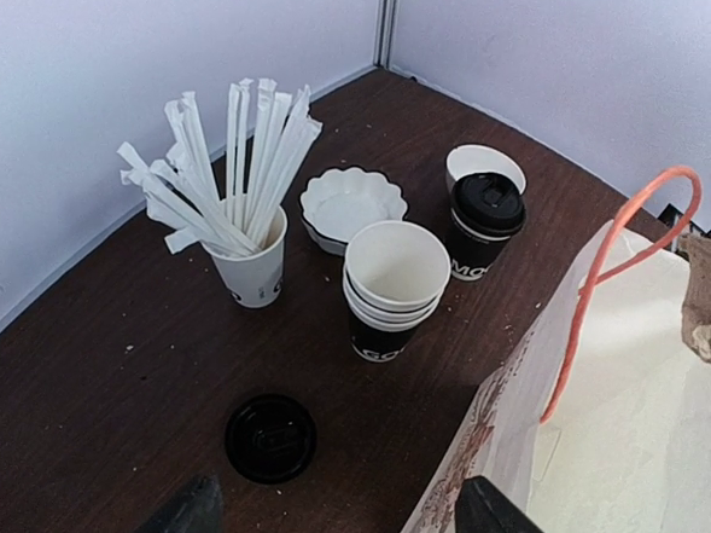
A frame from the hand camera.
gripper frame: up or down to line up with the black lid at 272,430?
Down
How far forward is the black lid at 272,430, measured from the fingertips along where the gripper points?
About 22.4 centimetres
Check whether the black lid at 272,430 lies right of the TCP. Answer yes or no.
No
